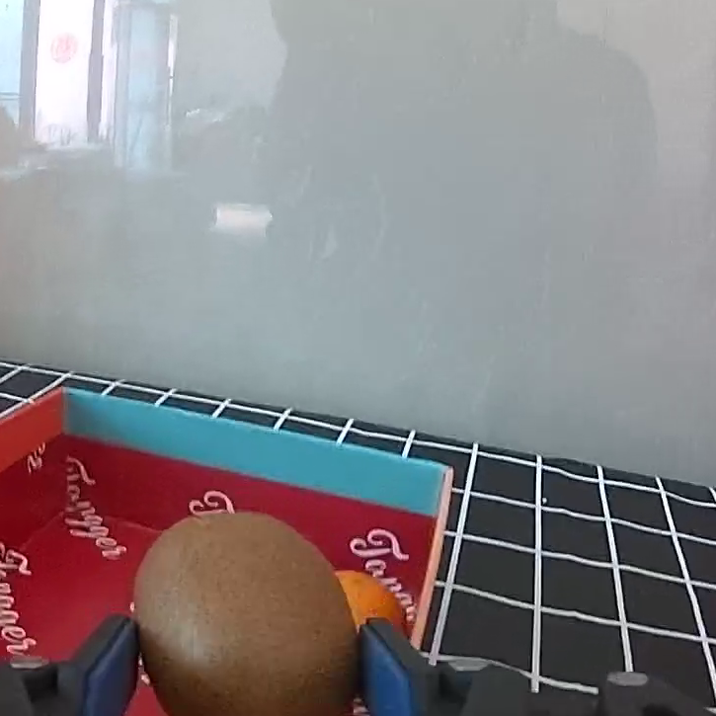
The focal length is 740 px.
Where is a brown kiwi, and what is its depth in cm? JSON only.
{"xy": [242, 608], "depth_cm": 12.0}
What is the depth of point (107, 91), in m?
0.466
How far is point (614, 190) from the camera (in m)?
0.383
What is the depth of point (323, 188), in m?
0.445
